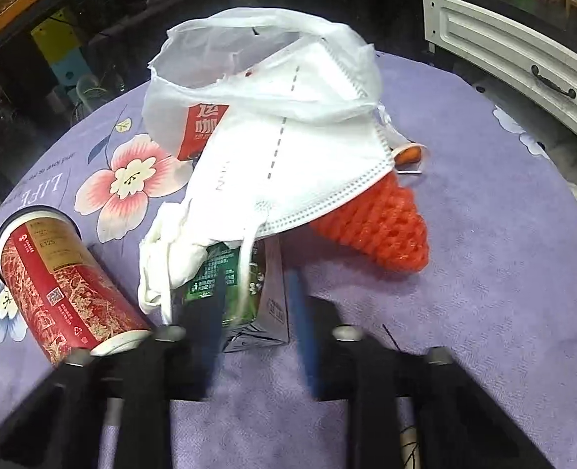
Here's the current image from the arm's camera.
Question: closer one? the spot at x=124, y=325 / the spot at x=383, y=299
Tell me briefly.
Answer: Should be the spot at x=124, y=325.

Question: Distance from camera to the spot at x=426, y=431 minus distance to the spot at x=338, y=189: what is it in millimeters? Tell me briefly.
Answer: -57 mm.

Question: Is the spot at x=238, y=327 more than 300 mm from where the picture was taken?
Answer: No.

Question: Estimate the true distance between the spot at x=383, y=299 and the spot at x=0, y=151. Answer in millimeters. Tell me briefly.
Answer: About 1014 mm apart.

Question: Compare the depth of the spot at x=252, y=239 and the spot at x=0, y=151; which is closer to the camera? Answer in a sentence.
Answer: It looks like the spot at x=252, y=239 is nearer.

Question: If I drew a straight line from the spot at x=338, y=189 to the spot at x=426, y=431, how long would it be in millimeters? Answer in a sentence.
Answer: The distance is about 89 mm.

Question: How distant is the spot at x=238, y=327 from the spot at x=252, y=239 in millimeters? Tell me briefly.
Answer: About 43 mm.

